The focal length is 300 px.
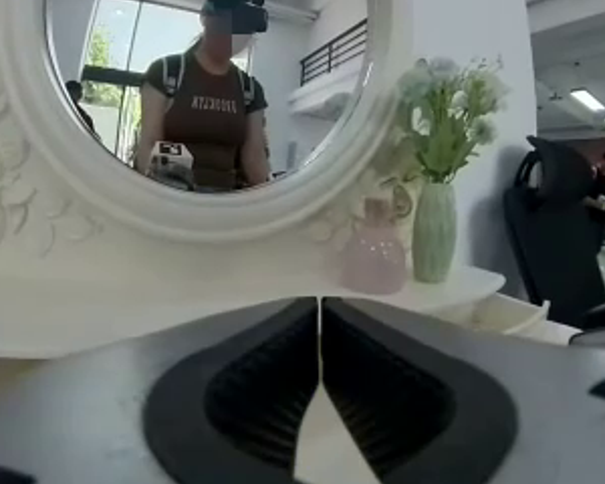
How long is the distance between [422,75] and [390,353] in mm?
329

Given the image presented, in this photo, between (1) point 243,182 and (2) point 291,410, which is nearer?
(2) point 291,410

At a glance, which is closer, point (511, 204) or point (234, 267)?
point (234, 267)

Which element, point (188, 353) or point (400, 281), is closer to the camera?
point (188, 353)

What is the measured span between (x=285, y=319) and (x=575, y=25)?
3067 millimetres

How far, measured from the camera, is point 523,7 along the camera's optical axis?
60.5cm

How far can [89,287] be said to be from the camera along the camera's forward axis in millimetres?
290

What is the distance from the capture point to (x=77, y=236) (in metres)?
0.276

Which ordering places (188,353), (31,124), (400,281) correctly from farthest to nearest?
1. (400,281)
2. (31,124)
3. (188,353)

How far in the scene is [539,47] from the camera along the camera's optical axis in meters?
1.948

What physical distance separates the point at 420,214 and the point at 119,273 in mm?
350

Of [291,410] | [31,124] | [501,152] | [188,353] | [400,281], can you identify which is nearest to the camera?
[188,353]

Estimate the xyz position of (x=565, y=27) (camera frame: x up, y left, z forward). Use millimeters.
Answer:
(1550, -2177, 1535)

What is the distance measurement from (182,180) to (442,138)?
0.306 metres

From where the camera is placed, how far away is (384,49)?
36.0 cm

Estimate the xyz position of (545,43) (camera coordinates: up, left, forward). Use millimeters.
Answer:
(1609, -2229, 1853)

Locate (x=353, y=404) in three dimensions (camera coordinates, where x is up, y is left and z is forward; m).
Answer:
(-0.056, -0.017, 0.105)

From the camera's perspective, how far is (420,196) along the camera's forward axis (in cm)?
37.0

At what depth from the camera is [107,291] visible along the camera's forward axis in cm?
29.6

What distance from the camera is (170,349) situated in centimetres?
8.0

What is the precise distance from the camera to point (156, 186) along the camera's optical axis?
0.965 feet

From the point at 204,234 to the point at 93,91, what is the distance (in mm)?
198

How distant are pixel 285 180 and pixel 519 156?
690 mm
